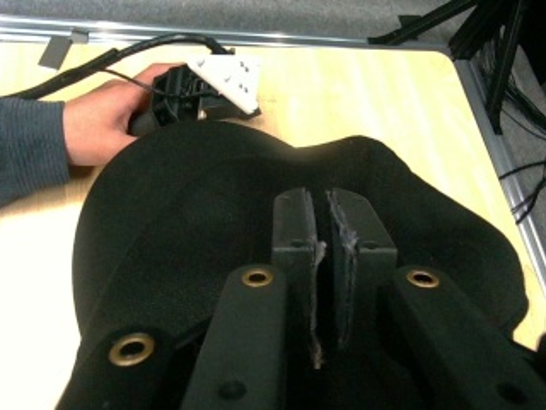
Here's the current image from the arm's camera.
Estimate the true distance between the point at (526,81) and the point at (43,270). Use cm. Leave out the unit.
164.4
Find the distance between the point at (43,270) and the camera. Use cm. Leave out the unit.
33.4
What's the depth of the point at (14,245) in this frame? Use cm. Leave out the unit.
33.7
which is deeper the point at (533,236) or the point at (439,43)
point at (439,43)
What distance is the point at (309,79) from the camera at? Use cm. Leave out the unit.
47.2
